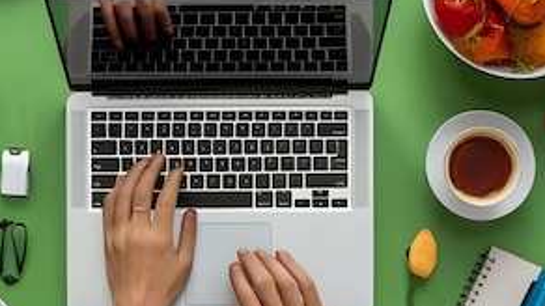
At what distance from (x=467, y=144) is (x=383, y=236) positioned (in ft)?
0.54

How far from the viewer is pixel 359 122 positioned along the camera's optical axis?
137cm

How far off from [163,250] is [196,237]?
2.2 inches

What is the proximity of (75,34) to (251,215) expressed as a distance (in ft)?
1.08

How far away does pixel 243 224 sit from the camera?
4.47 feet

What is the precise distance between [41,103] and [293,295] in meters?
0.43

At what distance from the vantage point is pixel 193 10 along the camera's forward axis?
126 cm

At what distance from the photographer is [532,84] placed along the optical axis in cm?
141

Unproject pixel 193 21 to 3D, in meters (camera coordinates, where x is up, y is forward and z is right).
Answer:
(0.16, 1.28, -0.10)

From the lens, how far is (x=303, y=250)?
137 centimetres

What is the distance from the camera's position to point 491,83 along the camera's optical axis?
1.42 metres

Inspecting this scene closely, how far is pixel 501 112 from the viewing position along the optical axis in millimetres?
1415

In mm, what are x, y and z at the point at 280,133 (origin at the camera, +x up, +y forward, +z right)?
(26, 1355, 11)

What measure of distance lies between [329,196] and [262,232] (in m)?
0.10

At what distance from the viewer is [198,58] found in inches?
51.4

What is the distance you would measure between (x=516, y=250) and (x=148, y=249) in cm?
50

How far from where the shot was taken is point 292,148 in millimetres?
1357

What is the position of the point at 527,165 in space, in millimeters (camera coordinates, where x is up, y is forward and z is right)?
(-16, 1372, 335)
